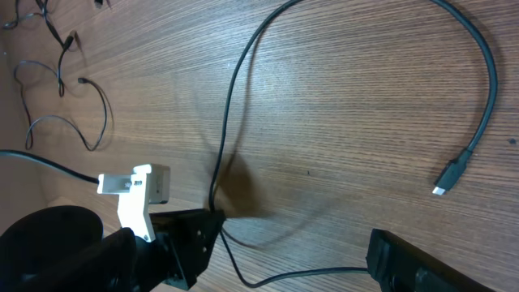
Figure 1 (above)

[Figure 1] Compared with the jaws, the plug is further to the right in the image.
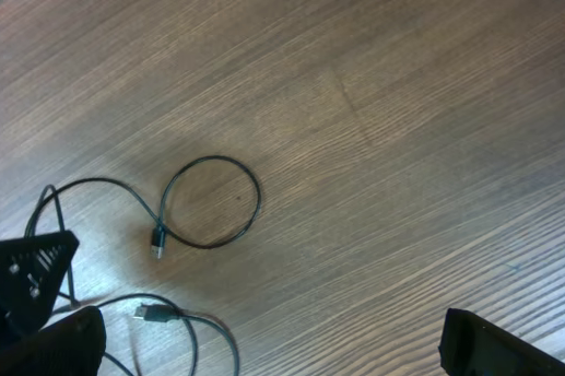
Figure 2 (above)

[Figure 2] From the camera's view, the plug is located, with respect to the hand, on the left.
